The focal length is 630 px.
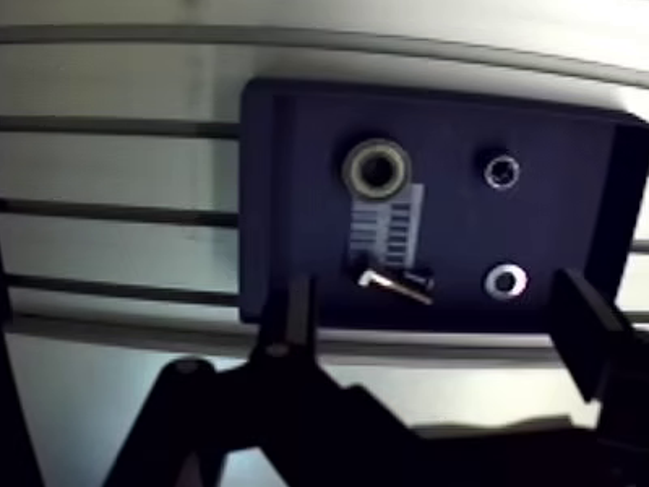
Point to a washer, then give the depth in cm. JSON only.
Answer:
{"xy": [507, 280], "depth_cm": 34.6}

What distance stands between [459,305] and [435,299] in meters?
0.015

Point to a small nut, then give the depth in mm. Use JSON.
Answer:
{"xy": [502, 169], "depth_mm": 312}

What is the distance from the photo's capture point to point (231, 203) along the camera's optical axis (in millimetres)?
333

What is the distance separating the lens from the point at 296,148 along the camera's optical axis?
1.030 ft

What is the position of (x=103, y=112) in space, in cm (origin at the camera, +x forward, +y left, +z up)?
(30.9, 11.7, 6.8)

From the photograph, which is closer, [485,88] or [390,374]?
[485,88]

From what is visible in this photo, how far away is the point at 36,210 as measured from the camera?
0.338 m

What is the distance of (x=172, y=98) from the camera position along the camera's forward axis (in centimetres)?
30.7

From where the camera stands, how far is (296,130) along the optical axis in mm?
310

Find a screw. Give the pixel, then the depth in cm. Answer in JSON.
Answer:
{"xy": [393, 284], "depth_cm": 33.4}

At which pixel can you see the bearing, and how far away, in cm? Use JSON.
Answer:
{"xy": [375, 169], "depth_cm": 31.4}

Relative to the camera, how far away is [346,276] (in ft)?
1.125

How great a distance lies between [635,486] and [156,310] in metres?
0.319

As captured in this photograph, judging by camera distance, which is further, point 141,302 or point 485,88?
point 141,302

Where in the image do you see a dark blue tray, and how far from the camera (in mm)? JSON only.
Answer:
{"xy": [291, 127], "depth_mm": 310}

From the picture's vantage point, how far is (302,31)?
29.8cm

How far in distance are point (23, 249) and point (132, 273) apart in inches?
2.79

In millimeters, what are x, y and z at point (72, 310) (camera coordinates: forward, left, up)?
(362, 156, -42)

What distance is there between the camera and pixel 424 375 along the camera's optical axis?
0.368 m

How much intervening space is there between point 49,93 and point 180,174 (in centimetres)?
8.6

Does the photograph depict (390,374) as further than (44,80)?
Yes
